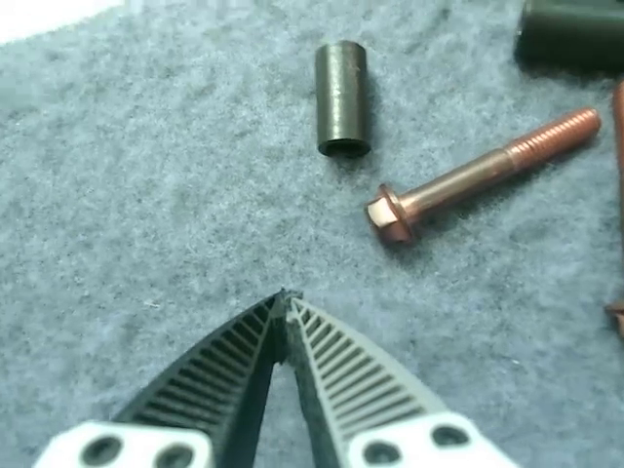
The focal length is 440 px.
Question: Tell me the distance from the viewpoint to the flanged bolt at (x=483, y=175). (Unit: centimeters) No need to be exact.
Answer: 13 cm

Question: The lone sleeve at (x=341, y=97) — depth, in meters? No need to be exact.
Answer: 0.14 m

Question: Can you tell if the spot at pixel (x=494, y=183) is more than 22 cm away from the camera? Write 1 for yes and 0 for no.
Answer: 0

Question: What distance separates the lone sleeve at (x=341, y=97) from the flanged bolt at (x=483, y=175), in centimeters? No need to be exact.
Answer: 5 cm

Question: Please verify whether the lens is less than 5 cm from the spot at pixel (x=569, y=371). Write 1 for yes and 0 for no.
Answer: 0

